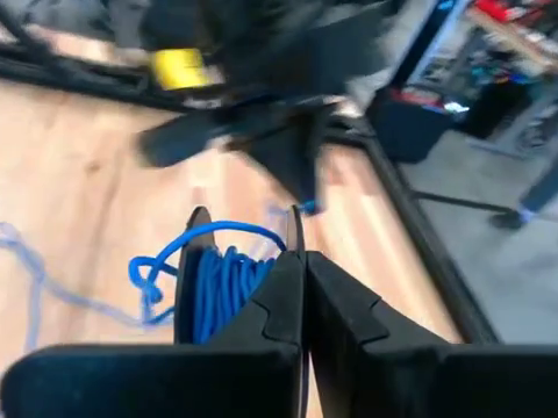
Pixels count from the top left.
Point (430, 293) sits 49.1 cm from the camera.
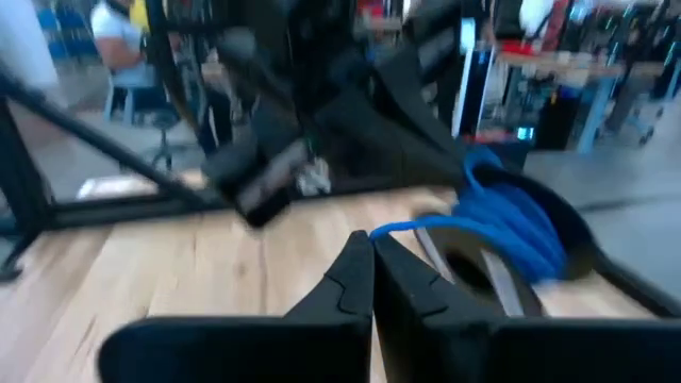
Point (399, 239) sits 49.8 cm from the camera.
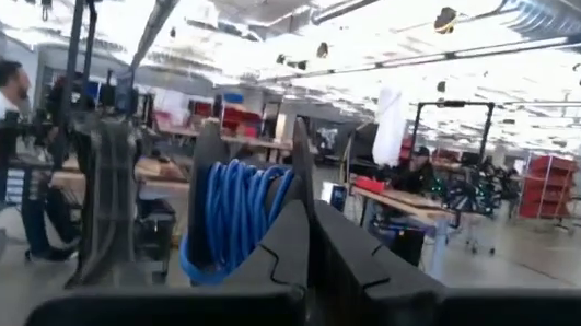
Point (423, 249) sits 326.4 cm from the camera.
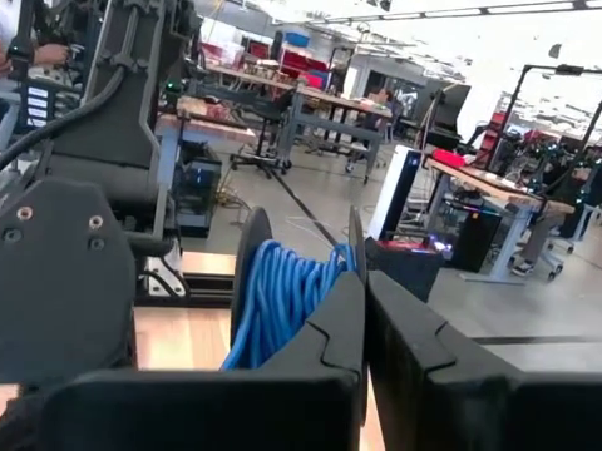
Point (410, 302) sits 8.2 cm from the camera.
